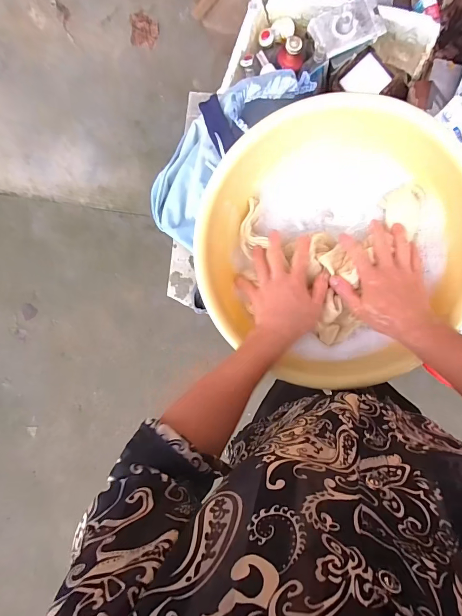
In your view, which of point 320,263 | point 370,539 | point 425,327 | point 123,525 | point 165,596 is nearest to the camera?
point 165,596

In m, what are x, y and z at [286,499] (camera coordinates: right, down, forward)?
(0.039, 0.135, 0.236)

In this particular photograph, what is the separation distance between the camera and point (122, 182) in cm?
155.6

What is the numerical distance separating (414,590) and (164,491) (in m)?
0.203

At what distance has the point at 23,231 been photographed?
1.634m

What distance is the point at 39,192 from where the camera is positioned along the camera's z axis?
166.1 centimetres

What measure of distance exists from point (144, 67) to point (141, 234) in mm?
726

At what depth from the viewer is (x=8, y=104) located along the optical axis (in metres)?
1.689

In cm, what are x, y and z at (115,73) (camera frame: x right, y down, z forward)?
(-49.8, -101.6, 159.8)

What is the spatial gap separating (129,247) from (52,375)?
2.189 ft

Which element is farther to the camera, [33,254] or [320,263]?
[33,254]

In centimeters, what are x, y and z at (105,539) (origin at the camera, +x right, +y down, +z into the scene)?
(-9.2, 17.1, 25.3)

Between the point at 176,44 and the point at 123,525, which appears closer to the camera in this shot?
the point at 123,525

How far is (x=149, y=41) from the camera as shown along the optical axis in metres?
1.573

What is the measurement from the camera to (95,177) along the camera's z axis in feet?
5.241

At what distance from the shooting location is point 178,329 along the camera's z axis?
147.1cm

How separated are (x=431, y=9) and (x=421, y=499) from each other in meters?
1.667

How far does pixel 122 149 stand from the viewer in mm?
1574

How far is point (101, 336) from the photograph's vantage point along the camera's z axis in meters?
1.522

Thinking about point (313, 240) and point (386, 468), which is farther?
point (313, 240)

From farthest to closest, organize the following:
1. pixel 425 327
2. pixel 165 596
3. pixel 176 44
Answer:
pixel 176 44 > pixel 425 327 > pixel 165 596

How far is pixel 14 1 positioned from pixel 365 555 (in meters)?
2.425

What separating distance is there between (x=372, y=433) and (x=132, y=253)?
4.424 ft
